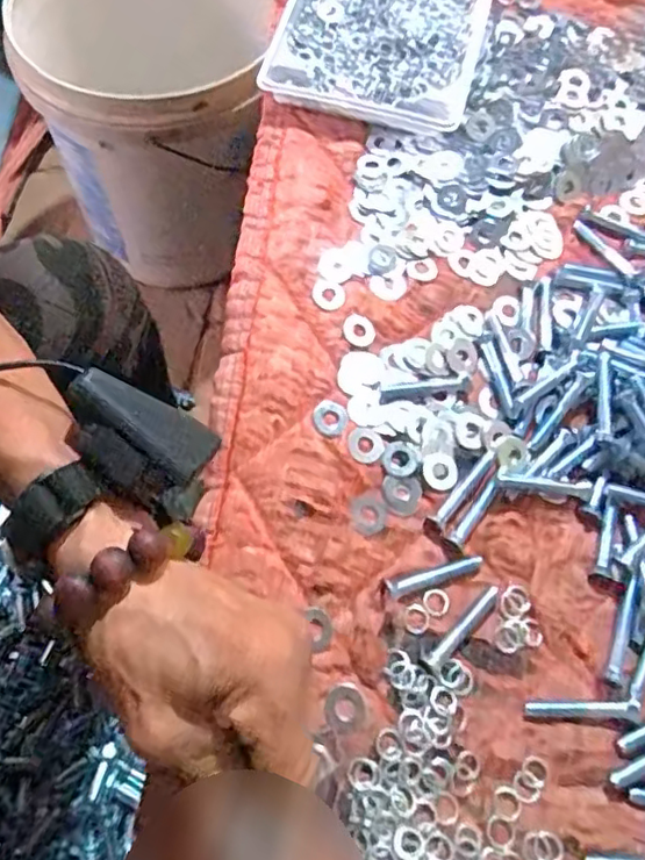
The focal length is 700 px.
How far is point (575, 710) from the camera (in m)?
0.362
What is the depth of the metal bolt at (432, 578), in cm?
38.9
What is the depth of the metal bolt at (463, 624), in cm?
37.8
